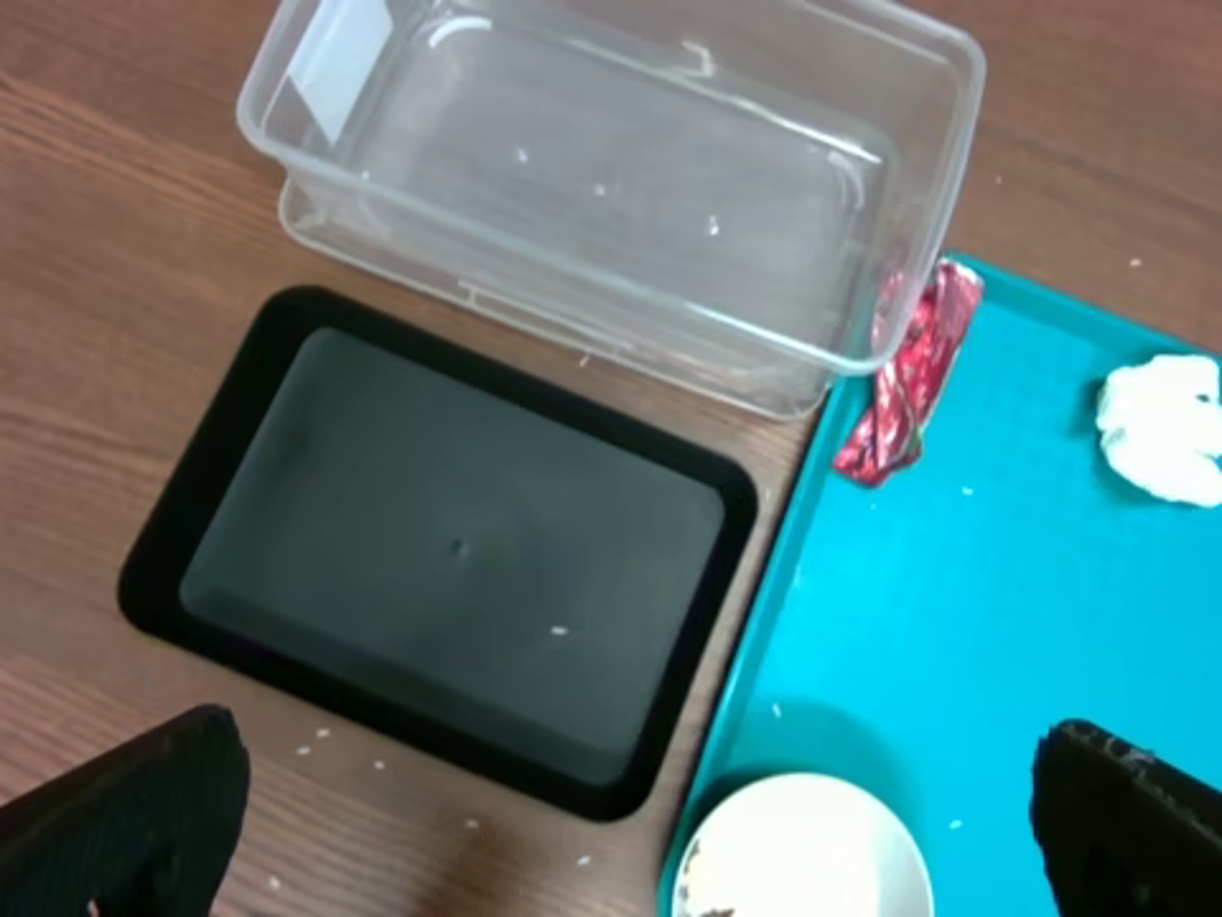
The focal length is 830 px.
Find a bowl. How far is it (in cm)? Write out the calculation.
Location: (803, 852)
Edges: (688, 845), (915, 845)
Apparent span = 915 - 688 = 227 px
Actual span ≈ 10.9 cm
Depth = focal length × actual span / apparent span = 830 × 10.9 / 227 = 39.9 cm
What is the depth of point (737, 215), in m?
0.475
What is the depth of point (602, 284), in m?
0.360
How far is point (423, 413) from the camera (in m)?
0.442
